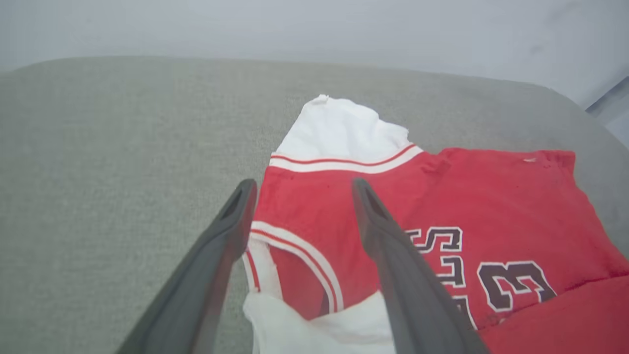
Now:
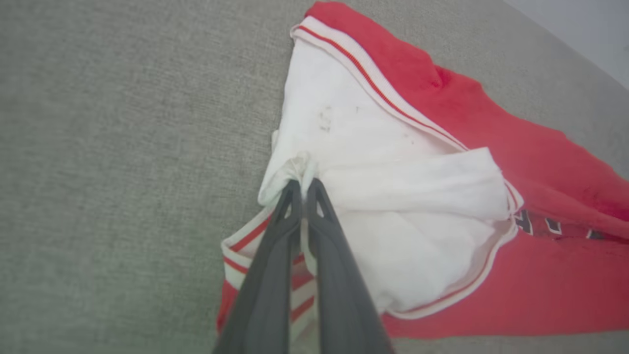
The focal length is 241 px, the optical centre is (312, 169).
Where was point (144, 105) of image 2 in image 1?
[123, 339]
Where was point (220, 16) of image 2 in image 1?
[164, 233]
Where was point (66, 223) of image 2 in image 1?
out of view
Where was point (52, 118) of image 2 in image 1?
out of view
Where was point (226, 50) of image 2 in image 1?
[174, 262]
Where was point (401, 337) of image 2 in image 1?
out of view
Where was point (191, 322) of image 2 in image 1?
out of view
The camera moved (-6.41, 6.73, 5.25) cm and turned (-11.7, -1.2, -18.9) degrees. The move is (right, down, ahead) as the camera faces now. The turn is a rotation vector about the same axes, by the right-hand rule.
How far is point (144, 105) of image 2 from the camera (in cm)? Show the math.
Match in image 1: (123, 339)
Lens distortion: too large to triangulate
Estimated depth ≈ 11.8 cm
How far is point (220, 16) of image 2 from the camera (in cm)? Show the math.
Match in image 1: (164, 233)
Lens distortion: small
Corrected for the turn = (164, 233) rotated by (11.7, 1.2, 18.9) degrees = (168, 134)
Disparity in y = 134 − 16 = 118 px
Pixels from centre = 134 − 169 = -35 px
Depth = (focal length × move down − pixels from centre × move ahead) / disparity = (241 × 6.73 − (-35) × 5.25) / 118 = (1621.93 − (-183.75)) / 118 = 1805.68 / 118 = 15.3 cm
